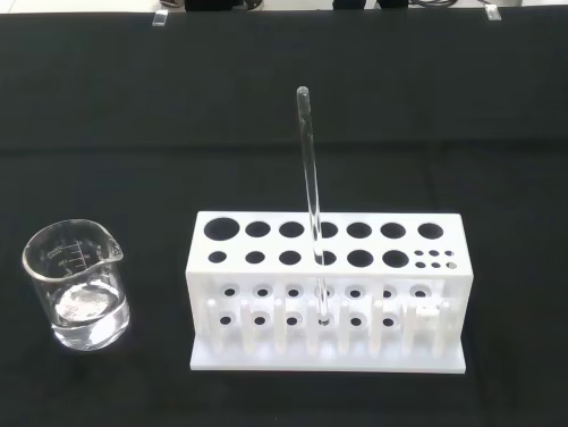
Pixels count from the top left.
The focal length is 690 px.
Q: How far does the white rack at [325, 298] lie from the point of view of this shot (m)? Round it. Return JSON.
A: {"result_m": 0.56}
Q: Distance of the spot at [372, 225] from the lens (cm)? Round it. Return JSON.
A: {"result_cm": 58}
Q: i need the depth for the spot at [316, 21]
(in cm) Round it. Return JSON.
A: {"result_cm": 103}
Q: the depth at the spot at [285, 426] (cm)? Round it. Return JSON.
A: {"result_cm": 55}
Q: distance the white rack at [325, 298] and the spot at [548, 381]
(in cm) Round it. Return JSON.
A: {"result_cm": 20}
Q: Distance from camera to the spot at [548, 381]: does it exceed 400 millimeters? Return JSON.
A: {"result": true}
